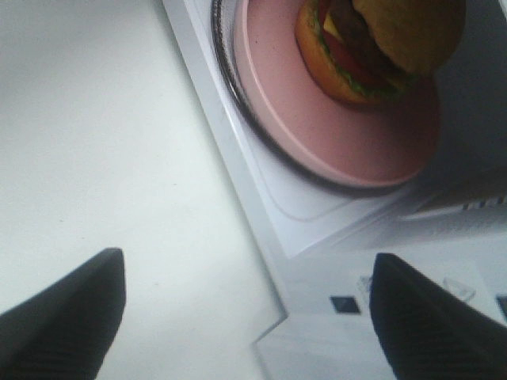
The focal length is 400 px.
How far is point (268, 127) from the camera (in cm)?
25.9
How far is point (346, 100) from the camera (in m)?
0.311
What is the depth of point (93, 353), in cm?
9.3
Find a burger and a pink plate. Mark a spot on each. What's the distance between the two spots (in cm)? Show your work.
Burger: pixel (367, 49), depth ~ 27.4 cm
Pink plate: pixel (365, 146), depth ~ 31.3 cm
Offset across the image ~ 6.5 cm
Depth offset = 31.3 - 27.4 = 3.9 cm
Total distance = sqrt(offset across the image**2 + depth offset**2) = sqrt(6.5**2 + 3.9**2) = 7.6 cm
